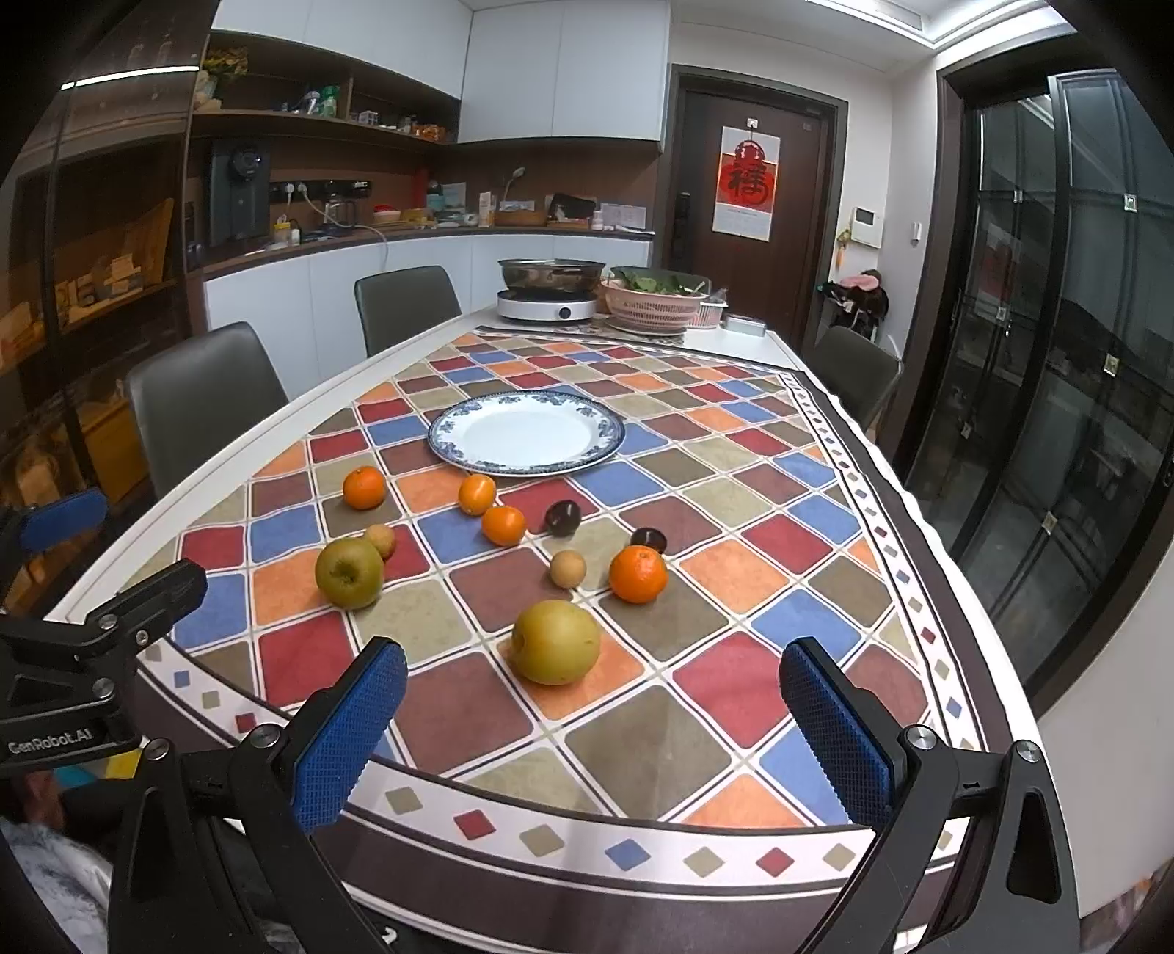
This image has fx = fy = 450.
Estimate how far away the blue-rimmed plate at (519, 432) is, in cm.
50.1
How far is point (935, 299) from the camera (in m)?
1.39
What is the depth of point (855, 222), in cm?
178.1
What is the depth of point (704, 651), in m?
0.28
